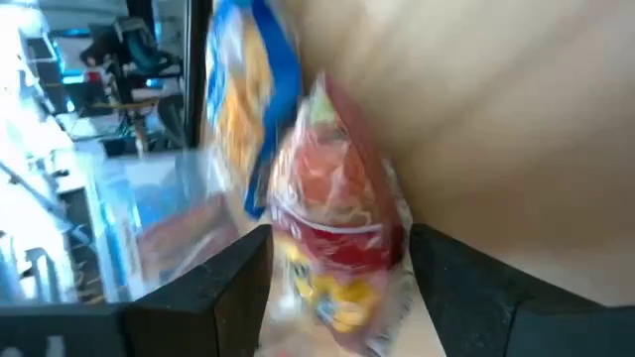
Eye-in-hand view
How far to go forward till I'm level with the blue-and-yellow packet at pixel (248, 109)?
Still 0.090 meters.
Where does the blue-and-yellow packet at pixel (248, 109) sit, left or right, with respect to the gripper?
Left, judging by the image.
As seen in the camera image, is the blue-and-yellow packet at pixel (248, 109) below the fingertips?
No.
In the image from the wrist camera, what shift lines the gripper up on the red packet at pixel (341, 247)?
Just 0.001 meters to the left and 0.007 meters down.
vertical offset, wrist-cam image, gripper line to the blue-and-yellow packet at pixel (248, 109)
You need 0.029 meters up.
